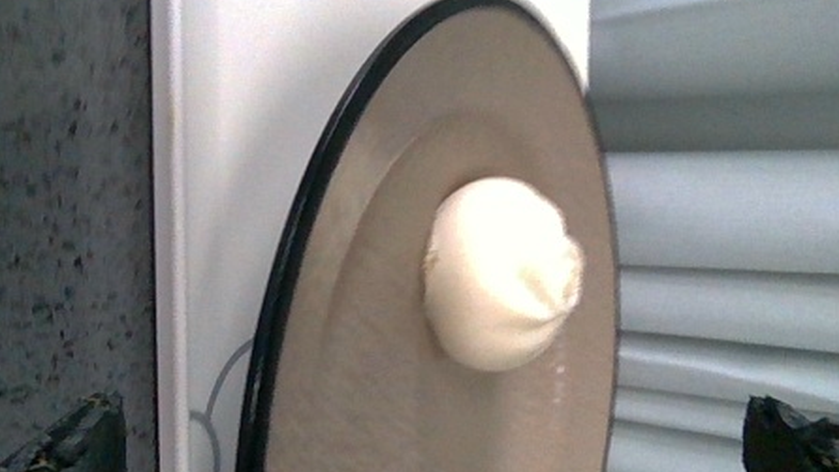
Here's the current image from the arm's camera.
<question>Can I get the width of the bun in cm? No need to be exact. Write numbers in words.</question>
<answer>Five centimetres.</answer>
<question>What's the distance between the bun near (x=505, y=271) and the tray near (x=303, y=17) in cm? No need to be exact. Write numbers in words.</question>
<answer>Nine centimetres.</answer>
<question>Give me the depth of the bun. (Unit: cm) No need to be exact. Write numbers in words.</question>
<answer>Twenty-one centimetres.</answer>
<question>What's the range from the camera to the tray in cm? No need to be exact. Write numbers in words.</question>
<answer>Twenty-one centimetres.</answer>
